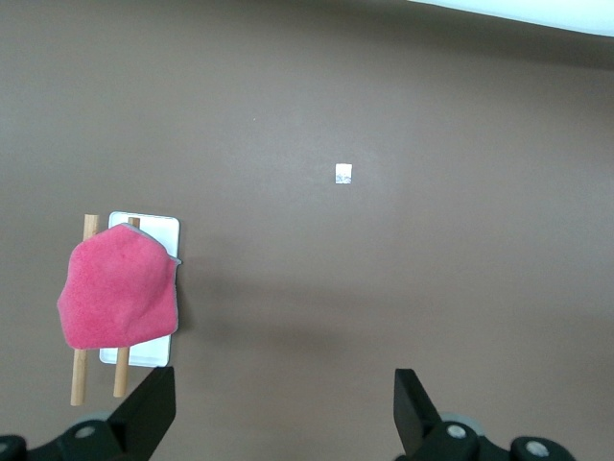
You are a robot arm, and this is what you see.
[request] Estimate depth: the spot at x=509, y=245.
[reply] That's 60.2 cm.
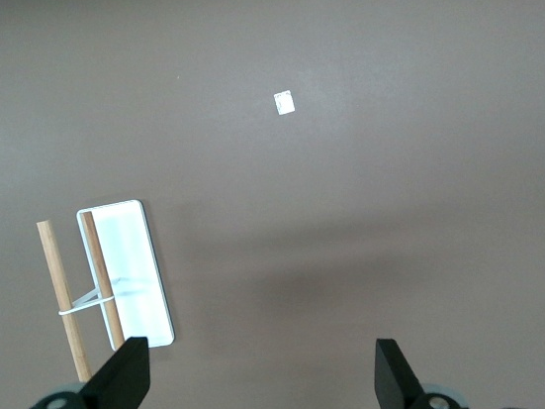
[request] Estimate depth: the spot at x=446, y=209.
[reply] That's 54.8 cm.
